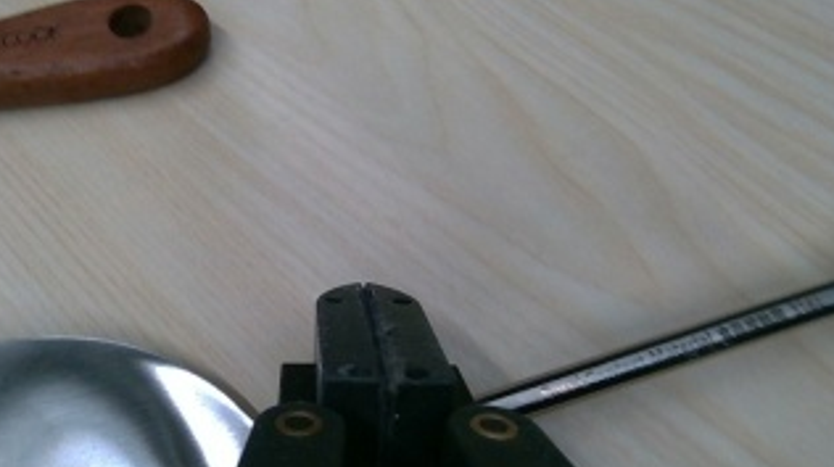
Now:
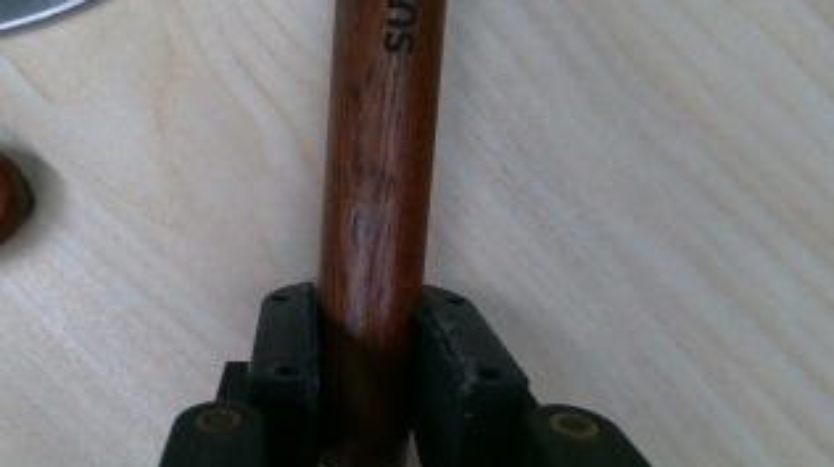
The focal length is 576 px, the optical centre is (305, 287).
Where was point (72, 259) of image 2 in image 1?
[237, 86]
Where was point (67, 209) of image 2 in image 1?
[233, 54]
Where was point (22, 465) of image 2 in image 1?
[183, 240]
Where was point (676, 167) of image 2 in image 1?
[686, 11]
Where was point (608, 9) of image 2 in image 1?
out of view
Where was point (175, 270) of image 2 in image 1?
[315, 90]
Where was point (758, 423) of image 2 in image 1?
[828, 184]
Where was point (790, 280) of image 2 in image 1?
[808, 77]
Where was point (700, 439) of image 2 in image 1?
[780, 199]
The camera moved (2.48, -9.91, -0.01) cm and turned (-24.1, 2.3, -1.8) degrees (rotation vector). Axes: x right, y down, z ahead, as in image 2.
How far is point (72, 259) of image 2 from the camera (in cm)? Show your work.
In image 1: (237, 86)
Lens distortion: small
Corrected for the turn = (237, 86) rotated by (24.1, -2.3, 1.8) degrees = (202, -263)
Parallax in y = -263 - 259 = -522 px
Pixels from centre = -263 - 287 = -550 px
Depth = (focal length · move down - pixels from centre · move ahead) / parallax = (576 · (-9.91) - (-550) · (-0.01)) / (-522) = (-5708.16 - 5.5) / (-522) = -5713.66 / (-522) = 10.9 cm
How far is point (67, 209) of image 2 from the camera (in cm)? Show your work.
In image 1: (233, 54)
Lens distortion: small
Corrected for the turn = (233, 54) rotated by (24.1, -2.3, 1.8) degrees = (195, -319)
Parallax in y = -319 - 209 = -528 px
Pixels from centre = -319 - 287 = -606 px
Depth = (focal length · move down - pixels from centre · move ahead) / parallax = (576 · (-9.91) - (-606) · (-0.01)) / (-528) = (-5708.16 - 6.06) / (-528) = -5714.22 / (-528) = 10.8 cm
